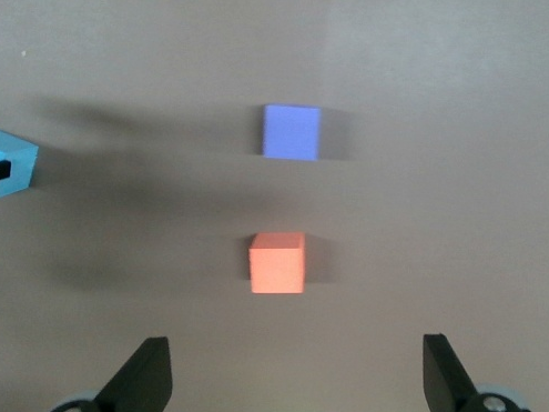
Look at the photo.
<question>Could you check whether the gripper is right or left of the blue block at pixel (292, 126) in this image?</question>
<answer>Right</answer>
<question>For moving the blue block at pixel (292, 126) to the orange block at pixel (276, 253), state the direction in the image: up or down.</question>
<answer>Down</answer>
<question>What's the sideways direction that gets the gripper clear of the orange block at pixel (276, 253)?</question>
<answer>Right</answer>
